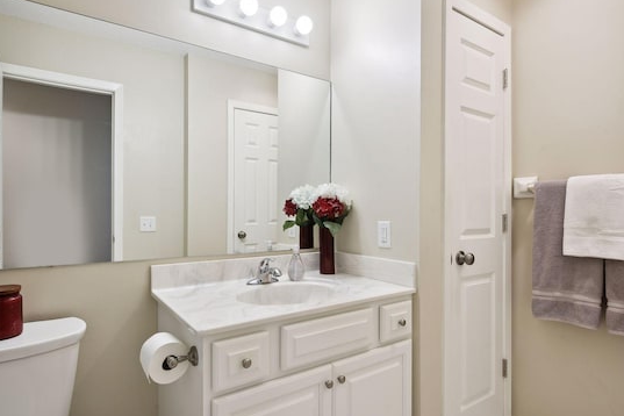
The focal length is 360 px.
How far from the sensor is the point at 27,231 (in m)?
1.18

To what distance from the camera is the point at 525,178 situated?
6.12 ft

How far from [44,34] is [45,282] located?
2.90 feet

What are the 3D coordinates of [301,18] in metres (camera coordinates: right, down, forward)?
(-0.06, -0.97, 1.85)

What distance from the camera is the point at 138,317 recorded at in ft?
4.53

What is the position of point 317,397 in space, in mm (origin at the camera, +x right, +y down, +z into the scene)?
(18, 658, 1223)

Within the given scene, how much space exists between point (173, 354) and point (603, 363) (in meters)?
1.83

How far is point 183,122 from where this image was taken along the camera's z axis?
1529mm

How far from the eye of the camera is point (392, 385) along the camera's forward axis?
144 cm

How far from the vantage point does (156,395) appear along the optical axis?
141 centimetres

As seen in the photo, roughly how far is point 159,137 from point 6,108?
1.66 feet

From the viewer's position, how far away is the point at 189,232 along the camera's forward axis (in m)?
1.53

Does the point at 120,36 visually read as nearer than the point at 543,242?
Yes

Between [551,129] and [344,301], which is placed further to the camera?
[551,129]

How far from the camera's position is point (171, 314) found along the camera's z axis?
48.5 inches

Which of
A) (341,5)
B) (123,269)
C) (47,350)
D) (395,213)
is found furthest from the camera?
(341,5)

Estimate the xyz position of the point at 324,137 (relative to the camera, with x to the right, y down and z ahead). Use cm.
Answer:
(7, -39, 198)

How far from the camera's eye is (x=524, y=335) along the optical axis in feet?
6.25

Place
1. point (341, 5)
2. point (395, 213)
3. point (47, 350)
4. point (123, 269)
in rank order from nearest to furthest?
point (47, 350)
point (123, 269)
point (395, 213)
point (341, 5)

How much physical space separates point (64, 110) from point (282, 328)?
44.1 inches

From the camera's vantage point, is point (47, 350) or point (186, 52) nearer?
point (47, 350)

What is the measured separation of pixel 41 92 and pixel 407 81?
1.42 metres

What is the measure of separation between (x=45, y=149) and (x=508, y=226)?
209cm
